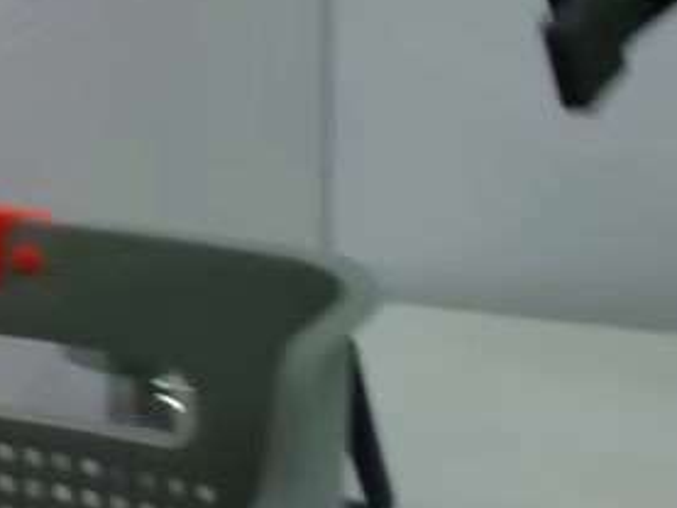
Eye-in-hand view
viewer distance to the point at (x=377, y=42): 97.6 cm
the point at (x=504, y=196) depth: 97.7 cm
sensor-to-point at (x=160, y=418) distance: 60.7 cm
